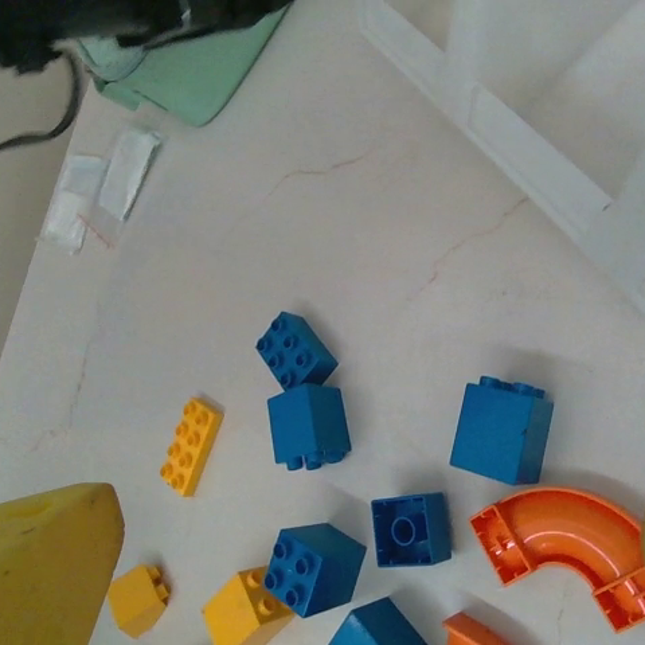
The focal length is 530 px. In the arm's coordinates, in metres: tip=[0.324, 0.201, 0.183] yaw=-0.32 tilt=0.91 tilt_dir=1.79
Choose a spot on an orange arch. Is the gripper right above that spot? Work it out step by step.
Orange arch: at (566, 544)
Where the gripper would land: (589, 489)
Gap right in the image ~ -0.011 m
Gap up in the image ~ -0.023 m
Image right, in the arm's axes = (cos(yaw), sin(yaw)) = (cos(-0.32), sin(-0.32)) = (0.949, -0.315)
Image up, in the arm's axes = (-sin(yaw), cos(yaw)) = (0.315, 0.949)
Move = gap right * image right + gap up * image up = -0.011 * (0.949, -0.315) + (-0.023) * (0.315, 0.949) = (-0.018, -0.018) m
Target = tip + move = (0.324, 0.201) + (-0.018, -0.018) = (0.306, 0.183) m
Distance to move = sqrt((-0.018)**2 + (-0.018)**2) = 0.025 m
Lined up (within 0.02 m)? 0.025 >= 0.02, so no
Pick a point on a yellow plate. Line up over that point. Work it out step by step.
Yellow plate: at (191, 448)
Where the gripper would land: (589, 489)
Gap right in the image ~ -0.266 m
Gap up in the image ~ 0.021 m
Image right, in the arm's axes = (cos(yaw), sin(yaw)) = (cos(-0.32), sin(-0.32)) = (0.949, -0.315)
Image up, in the arm's axes = (-sin(yaw), cos(yaw)) = (0.315, 0.949)
Move = gap right * image right + gap up * image up = -0.266 * (0.949, -0.315) + 0.021 * (0.315, 0.949) = (-0.246, 0.104) m
Target = tip + move = (0.324, 0.201) + (-0.246, 0.104) = (0.078, 0.305) m
Distance to move = sqrt((-0.246)**2 + 0.104**2) = 0.267 m
Lined up before moving (within 0.02 m)? 0.267 >= 0.02, so no
